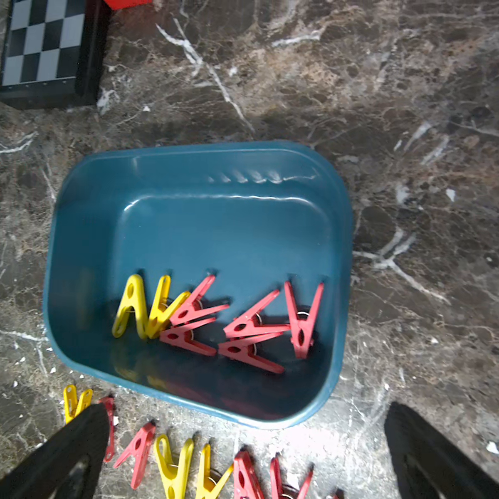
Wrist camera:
[request] Which direction, left or right, would the red clothespin seen at [302, 326] need to go to end up on the other side of the yellow clothespin seen at [175, 477] as seen by the camera?
[reply] Left.
[request] If each object's y is its pixel distance from the top edge of the image, which is nearer zero, the yellow clothespin seen at [175, 477] or the red clothespin seen at [302, 326]?
[reply] The red clothespin.
[request] If I drag the red clothespin seen at [302, 326] straight away from the yellow clothespin seen at [175, 477], which way does it move in the image, left or right?
[reply] Right.
